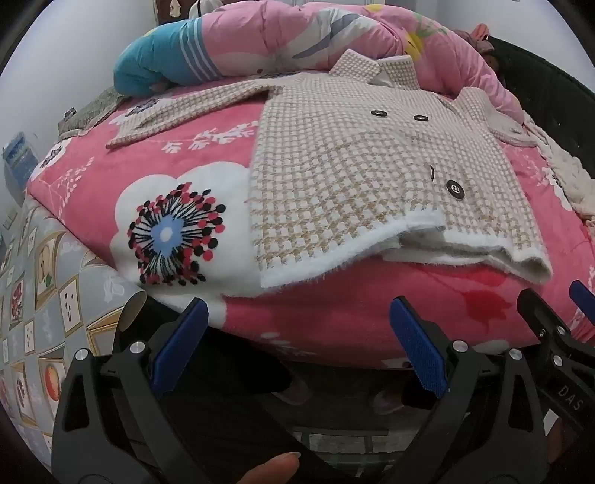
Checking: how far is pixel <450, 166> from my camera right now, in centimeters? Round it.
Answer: Close to 24 cm.
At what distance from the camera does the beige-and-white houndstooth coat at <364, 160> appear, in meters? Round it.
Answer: Depth: 0.22 m.
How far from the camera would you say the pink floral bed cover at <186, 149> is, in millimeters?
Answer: Depth: 304 mm.
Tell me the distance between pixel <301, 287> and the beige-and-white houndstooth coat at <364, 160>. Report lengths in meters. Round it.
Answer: 0.14 m
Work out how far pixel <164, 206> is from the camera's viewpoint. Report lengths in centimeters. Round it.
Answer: 23 cm from the camera.
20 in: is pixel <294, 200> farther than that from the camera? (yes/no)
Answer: No.
